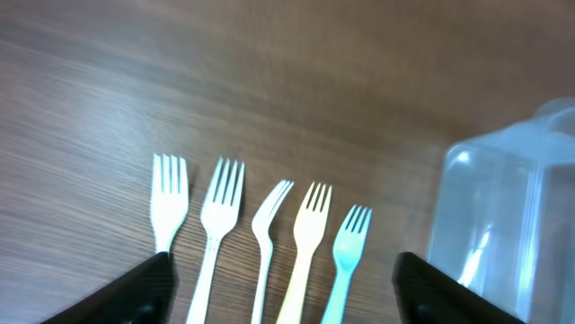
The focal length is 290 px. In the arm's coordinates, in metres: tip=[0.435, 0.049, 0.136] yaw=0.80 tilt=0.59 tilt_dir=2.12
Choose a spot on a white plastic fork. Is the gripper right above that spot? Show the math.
White plastic fork: at (268, 208)
Where the gripper would land: (256, 224)
Error right in the image ≈ 0.009 m
Error up in the image ≈ 0.013 m
Image right, in the arm's axes = (cos(yaw), sin(yaw)) = (cos(0.80), sin(0.80)) = (0.697, 0.717)
Image up, in the arm's axes = (-sin(yaw), cos(yaw)) = (-0.717, 0.697)
Move = error right · image right + error up · image up = 0.009 · (0.697, 0.717) + 0.013 · (-0.717, 0.697) = (-0.003, 0.016) m
New position = tip + move = (0.435, 0.049) + (-0.003, 0.016) = (0.432, 0.065) m
Length of the move = √((-0.003)² + 0.016²) = 0.016 m
Lined up (within 0.02 m)? 0.016 < 0.02, so yes
